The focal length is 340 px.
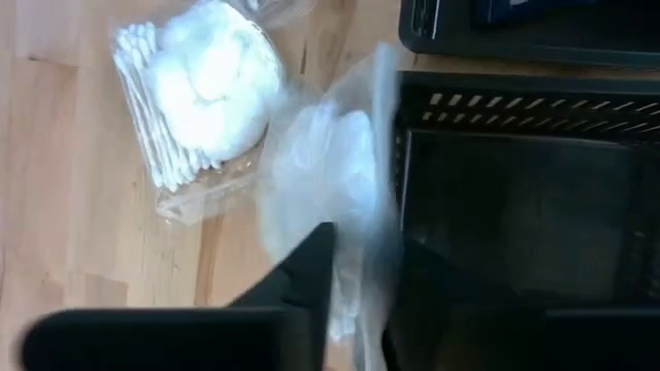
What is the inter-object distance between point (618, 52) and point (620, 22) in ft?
0.041

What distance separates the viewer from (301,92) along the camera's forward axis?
0.573 feet

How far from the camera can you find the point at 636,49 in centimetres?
14.5

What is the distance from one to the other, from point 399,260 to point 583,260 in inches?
5.15

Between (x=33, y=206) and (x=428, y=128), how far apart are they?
23.8 centimetres

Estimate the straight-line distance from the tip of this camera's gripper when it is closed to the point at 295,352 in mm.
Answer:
66

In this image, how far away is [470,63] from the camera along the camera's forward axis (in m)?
0.160

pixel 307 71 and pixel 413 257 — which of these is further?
pixel 307 71

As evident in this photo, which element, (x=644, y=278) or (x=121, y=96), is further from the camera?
(x=121, y=96)

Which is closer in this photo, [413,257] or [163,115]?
[413,257]

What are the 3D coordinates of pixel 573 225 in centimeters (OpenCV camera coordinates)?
(11.7, 1.9, 15.8)

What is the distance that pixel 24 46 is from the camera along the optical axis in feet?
0.647

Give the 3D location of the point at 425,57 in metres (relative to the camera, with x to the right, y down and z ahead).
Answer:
(0.048, -0.062, 0.163)

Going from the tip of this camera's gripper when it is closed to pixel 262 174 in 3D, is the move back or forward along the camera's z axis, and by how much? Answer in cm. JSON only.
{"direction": "forward", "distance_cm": 7.0}

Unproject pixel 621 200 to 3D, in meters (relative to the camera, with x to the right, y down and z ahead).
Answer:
(0.136, 0.007, 0.154)

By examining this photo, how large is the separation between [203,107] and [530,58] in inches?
5.93

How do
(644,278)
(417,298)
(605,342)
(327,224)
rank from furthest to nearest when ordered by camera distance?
(644,278), (327,224), (417,298), (605,342)

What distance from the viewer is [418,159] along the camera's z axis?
166mm

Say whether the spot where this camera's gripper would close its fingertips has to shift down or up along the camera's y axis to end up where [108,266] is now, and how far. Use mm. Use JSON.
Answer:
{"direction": "down", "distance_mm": 31}

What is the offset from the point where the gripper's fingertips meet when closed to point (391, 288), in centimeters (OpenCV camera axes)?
(0.6, 0.8, -2.1)

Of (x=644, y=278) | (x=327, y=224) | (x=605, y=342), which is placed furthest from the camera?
(x=644, y=278)

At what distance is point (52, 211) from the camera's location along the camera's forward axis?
20.4 centimetres

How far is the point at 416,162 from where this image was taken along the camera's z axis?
0.167 meters

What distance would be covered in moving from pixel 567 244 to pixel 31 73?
0.307 m

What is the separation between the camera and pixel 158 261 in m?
0.196

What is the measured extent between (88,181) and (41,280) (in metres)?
0.074

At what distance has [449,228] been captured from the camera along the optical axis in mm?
167
